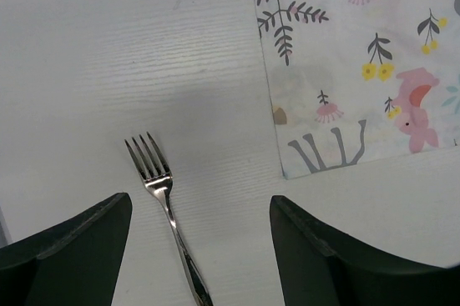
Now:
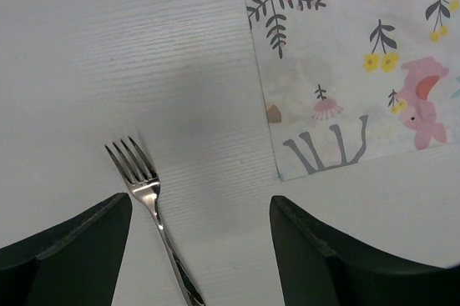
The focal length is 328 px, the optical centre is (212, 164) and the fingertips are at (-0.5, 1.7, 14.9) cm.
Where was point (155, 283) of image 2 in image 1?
[164, 276]
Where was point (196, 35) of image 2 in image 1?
[211, 42]
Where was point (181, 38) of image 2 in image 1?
[197, 45]
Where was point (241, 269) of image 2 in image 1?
[246, 265]
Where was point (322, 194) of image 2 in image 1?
[324, 193]
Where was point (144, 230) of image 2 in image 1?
[156, 224]
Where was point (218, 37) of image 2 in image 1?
[231, 45]
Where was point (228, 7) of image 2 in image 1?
[240, 18]
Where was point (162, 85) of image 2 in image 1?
[178, 87]
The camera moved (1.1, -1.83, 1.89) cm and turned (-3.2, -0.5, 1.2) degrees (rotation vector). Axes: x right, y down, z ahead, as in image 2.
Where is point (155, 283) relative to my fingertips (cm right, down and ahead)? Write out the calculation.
Match in image 1: (164, 276)
Lens distortion: small
Without the rotation = (164, 276) rotated by (3.2, 0.5, -1.2) degrees = (170, 257)
Shift in y = 257 - 283 = -26 px
Pixels from centre = 257 - 164 = 93 px
Depth = (focal length * move down - pixels from centre * move ahead) / shift = (328 * (-1.83) - 93 * 1.89) / (-26) = (-600.24 - 175.77) / (-26) = -776.01 / (-26) = 29.8 cm
Right of the camera = (x - centre x) * depth / focal length = (155 - 212) * 29.8 / 328 = -5.2 cm
Down from the camera = (y - centre y) * depth / focal length = (283 - 164) * 29.8 / 328 = 10.8 cm
From the fingertips = (right, down, depth) - fingertips = (-5.2, 10.8, 29.8) - (-0.5, 1.7, 14.9) = (-4.7, 9.1, 14.9) cm
Is that point where the fingertips would close? no
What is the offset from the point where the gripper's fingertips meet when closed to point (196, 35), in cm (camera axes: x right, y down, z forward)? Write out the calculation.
Match in image 1: (211, 42)
Lens distortion: small
Without the rotation = (211, 42) rotated by (3.2, 0.5, -1.2) degrees = (211, 21)
Shift in x = 211 - 196 = 15 px
Pixels from centre = 211 - 212 = -1 px
Depth = (focal length * move right - pixels from centre * move ahead) / shift = (328 * 1.1 - (-1) * 1.89) / 15 = (360.8 - (-1.89)) / 15 = 362.69 / 15 = 24.2 cm
Right of the camera = (x - centre x) * depth / focal length = (196 - 212) * 24.2 / 328 = -1.2 cm
Down from the camera = (y - centre y) * depth / focal length = (35 - 164) * 24.2 / 328 = -9.5 cm
From the fingertips = (right, down, depth) - fingertips = (-1.2, -9.5, 24.2) - (-0.5, 1.7, 14.9) = (-0.7, -11.2, 9.3) cm
Is that point where the fingertips would close? no
